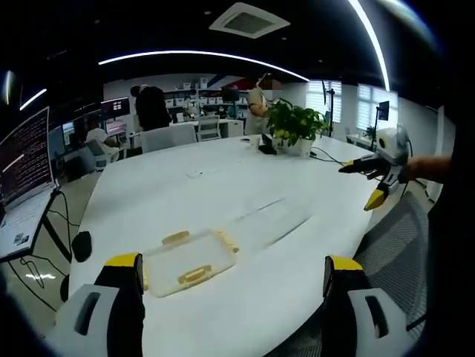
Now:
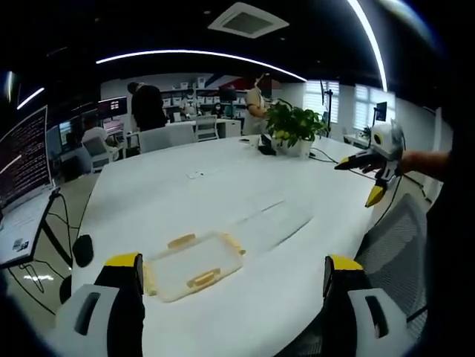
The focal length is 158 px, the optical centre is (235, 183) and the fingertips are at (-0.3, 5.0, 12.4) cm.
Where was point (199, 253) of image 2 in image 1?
[193, 251]
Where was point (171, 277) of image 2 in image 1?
[164, 273]
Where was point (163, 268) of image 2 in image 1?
[157, 265]
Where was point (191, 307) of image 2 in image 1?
[185, 303]
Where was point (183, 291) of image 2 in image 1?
[176, 286]
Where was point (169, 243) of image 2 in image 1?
[164, 239]
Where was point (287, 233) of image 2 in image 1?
[283, 232]
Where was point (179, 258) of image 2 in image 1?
[173, 255]
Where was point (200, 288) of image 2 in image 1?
[192, 285]
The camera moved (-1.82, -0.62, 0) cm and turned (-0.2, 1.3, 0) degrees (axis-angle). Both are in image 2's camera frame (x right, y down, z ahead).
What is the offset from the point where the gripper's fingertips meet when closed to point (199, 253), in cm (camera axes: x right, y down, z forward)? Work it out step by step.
Same point in image 1: (193, 251)
Lens distortion: small
Corrected for the turn = (193, 251) rotated by (0.2, -1.3, 0) degrees = (189, 251)
Shift in x = 189 − 199 = -10 px
Pixels from centre = 189 − 235 = -46 px
Depth = (focal length × move right − pixels from centre × move ahead) ÷ shift = (158 × (-1.82) − (-46) × 0) ÷ (-10) = (-287.56 − 0) ÷ (-10) = -287.56 ÷ (-10) = 28.8 cm
Right of the camera ≈ -7.2 cm
Down from the camera ≈ 14.0 cm
Offset = (right, down, depth) − fingertips = (-7.2, 14.0, 28.8) − (-0.3, 5.0, 12.4) = (-6.9, 9.0, 16.4) cm
Would closing now pinch that exact spot? no
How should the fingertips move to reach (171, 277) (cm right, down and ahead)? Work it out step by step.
Same point in image 1: (164, 273)
Lens distortion: too large to triangulate
Depth by eye ≈ 23.3 cm
Right of the camera ≈ -11.7 cm
Down from the camera ≈ 16.9 cm
Offset = (right, down, depth) − fingertips = (-11.7, 16.9, 23.3) − (-0.3, 5.0, 12.4) = (-11.4, 11.9, 10.9) cm
Would closing now pinch that exact spot? no
